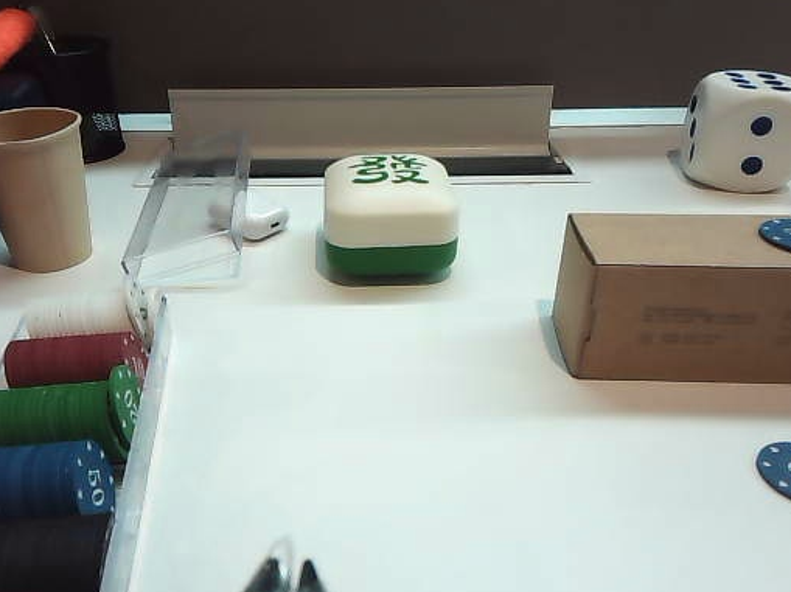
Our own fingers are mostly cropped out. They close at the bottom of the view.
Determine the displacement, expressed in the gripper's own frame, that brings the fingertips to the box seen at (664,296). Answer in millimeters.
right 157 mm, down 83 mm and forward 241 mm
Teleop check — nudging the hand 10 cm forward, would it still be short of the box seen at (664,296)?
yes
